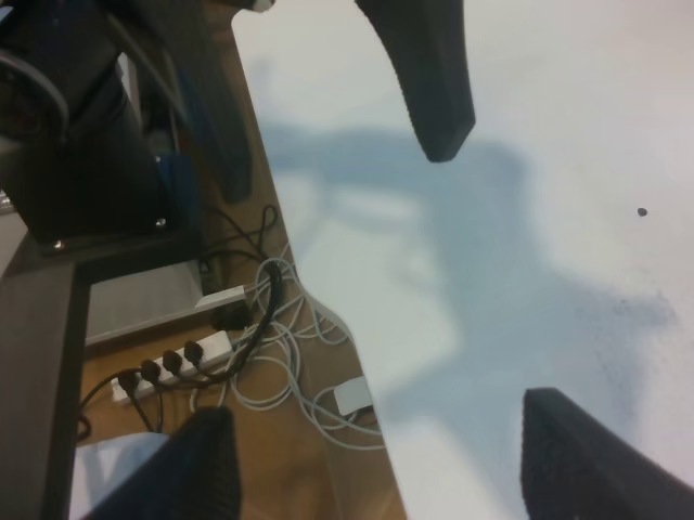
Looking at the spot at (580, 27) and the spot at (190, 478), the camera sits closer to the spot at (190, 478).
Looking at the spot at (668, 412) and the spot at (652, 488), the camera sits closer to the spot at (652, 488).
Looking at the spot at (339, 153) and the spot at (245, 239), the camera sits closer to the spot at (339, 153).
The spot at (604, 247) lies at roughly 45 cm from the camera.
